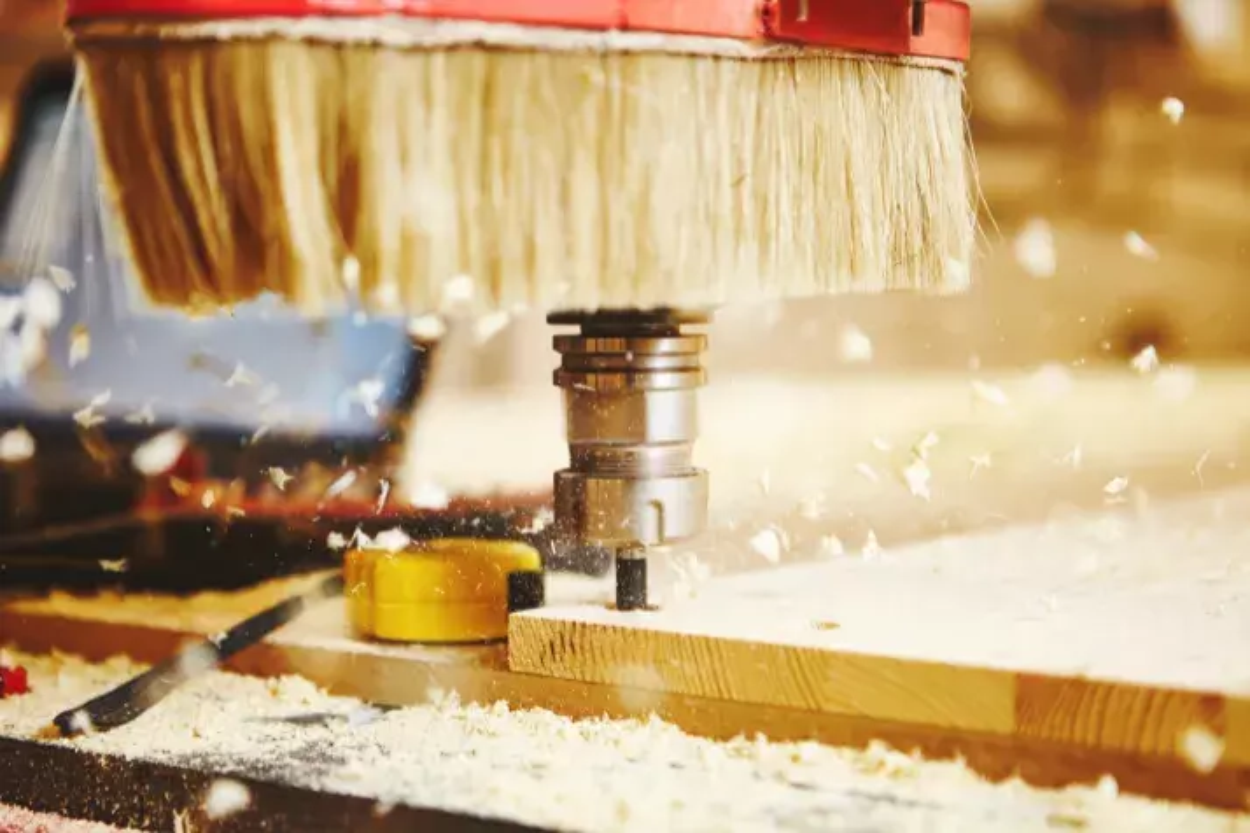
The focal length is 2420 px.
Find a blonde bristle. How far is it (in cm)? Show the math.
Pixel: (526, 170)
Endpoints: (105, 163), (967, 184)
Size in pixels = sqrt((967 - 105)^2 + (184 - 163)^2) = 862 px
True size ≈ 31.0 cm
Distance from the camera = focal length * true size / size in pixels = 2420 * 31.0 / 862 = 87.0 cm
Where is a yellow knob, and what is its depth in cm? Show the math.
Pixel: (435, 588)
Endpoints: (347, 599), (541, 567)
Size in pixels = sqrt((541 - 347)^2 + (599 - 567)^2) = 197 px
True size ≈ 8.5 cm
Distance from the camera = focal length * true size / size in pixels = 2420 * 8.5 / 197 = 104.4 cm
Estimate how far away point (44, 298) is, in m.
1.26
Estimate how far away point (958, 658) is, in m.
0.91
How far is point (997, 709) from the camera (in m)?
0.90
